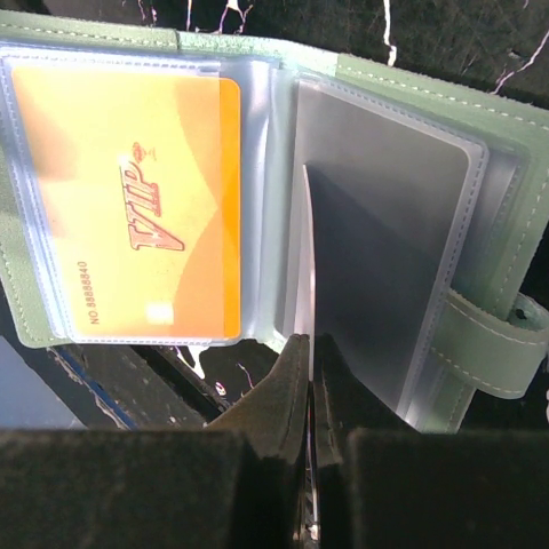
**how wide the orange-yellow card located at (130, 132) is?
a: 4 cm
b: 5 cm
c: 2 cm
d: 8 cm**
b

